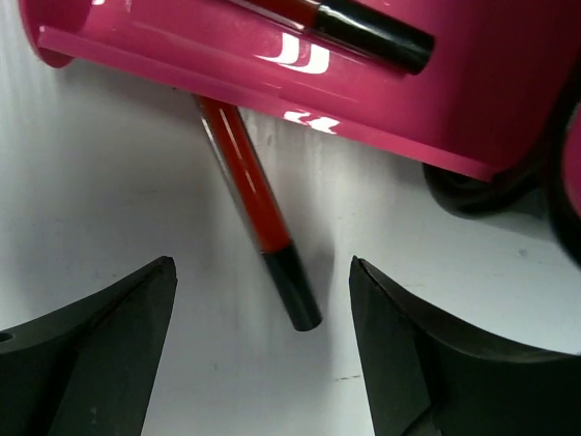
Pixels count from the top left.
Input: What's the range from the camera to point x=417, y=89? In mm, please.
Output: Estimated at 143 mm.
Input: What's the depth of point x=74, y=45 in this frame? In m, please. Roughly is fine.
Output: That's 0.10 m.
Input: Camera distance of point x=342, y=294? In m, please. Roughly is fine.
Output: Depth: 0.18 m.
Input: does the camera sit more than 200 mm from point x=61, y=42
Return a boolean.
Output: False
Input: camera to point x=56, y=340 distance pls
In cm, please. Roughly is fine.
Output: Close to 7 cm.
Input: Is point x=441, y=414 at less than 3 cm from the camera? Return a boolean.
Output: False
